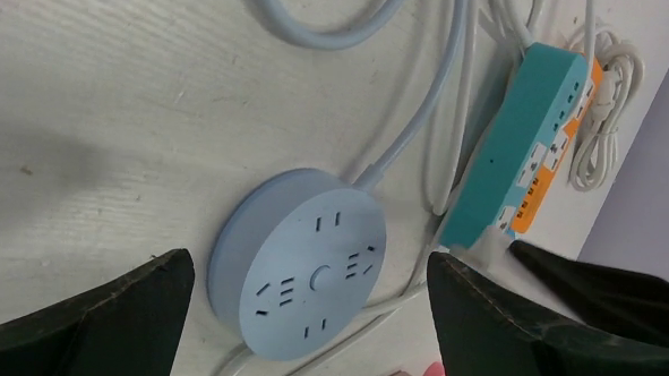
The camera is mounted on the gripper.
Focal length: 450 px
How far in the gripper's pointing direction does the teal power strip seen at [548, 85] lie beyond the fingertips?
17.0 centimetres

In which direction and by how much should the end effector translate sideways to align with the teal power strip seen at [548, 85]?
15.3 centimetres right

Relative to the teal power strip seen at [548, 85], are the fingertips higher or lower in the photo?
lower

